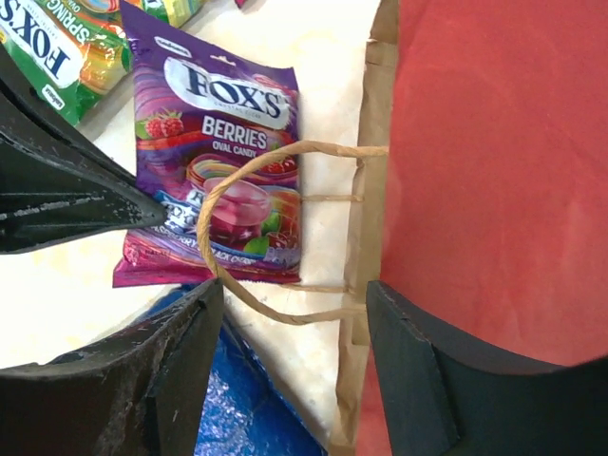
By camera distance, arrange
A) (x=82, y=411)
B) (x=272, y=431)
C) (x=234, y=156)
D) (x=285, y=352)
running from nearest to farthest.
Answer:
1. (x=82, y=411)
2. (x=234, y=156)
3. (x=272, y=431)
4. (x=285, y=352)

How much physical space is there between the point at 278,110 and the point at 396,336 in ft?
0.685

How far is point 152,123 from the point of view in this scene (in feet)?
0.650

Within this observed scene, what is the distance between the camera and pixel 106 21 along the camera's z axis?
0.882ft

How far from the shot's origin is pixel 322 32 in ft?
0.986

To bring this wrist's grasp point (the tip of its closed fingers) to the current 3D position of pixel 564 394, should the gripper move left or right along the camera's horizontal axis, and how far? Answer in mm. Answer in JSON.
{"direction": "right", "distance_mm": 33}

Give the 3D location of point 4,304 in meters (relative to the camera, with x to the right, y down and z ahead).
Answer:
(-0.238, 0.058, 0.292)

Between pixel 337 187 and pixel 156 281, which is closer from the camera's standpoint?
pixel 156 281

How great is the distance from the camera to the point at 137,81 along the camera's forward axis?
0.641 ft

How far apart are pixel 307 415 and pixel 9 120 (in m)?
0.262

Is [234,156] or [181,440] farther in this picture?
[234,156]

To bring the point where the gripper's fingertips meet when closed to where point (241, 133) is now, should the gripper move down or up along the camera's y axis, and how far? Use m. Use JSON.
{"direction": "up", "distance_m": 0.082}

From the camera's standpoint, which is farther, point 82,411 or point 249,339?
point 249,339

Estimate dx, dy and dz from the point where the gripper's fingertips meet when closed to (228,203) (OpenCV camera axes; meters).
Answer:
(-0.042, -0.037, 0.075)

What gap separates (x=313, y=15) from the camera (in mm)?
301

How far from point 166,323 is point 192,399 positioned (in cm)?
2.4

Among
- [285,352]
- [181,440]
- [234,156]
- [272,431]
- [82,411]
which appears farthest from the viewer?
[285,352]

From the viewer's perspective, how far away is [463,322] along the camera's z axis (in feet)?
0.849

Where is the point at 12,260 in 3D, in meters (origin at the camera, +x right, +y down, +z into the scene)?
(-0.232, 0.024, 0.293)

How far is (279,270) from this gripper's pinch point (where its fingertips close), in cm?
11.2

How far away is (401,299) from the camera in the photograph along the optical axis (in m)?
0.113

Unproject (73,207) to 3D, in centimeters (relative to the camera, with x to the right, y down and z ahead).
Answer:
(-11.3, -1.2, 18.1)

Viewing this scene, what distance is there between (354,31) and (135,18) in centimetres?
17.3

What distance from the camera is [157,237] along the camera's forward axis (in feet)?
0.686

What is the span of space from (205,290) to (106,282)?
21.0 centimetres

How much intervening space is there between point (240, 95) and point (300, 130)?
6.8 cm

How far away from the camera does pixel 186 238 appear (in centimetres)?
21.4
